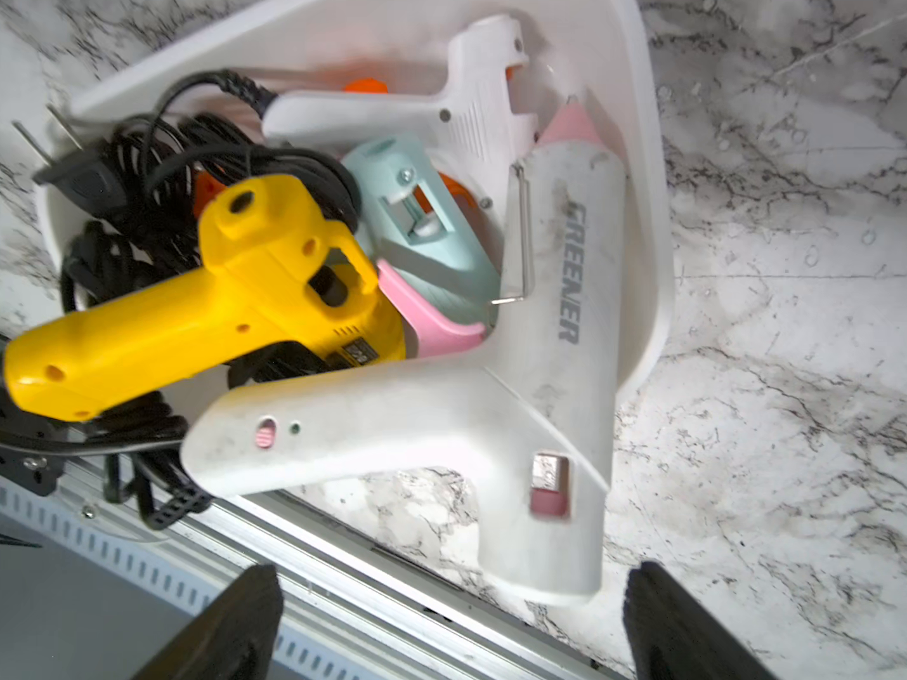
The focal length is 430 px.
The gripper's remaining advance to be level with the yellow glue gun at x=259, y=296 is 58 mm.
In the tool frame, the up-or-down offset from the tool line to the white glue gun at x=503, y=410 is 18 mm up.
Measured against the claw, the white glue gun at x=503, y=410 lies right.
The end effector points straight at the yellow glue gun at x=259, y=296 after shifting 59 mm left and 44 mm up.
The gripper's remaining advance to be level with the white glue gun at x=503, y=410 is 41 mm.
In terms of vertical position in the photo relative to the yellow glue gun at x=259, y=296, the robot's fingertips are further down.
